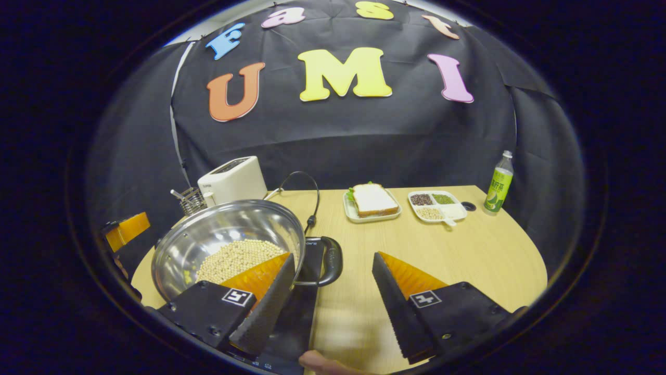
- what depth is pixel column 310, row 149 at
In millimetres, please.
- It's about 640 mm away.
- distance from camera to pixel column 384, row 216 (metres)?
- Roughly 0.397 m from the viewpoint.
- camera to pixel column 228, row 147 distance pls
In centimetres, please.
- Around 59.5 cm.
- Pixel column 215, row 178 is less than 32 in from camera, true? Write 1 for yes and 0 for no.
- 1
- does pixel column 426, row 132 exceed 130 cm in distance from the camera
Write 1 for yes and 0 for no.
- 0
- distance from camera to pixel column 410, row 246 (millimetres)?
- I'd estimate 317 mm.
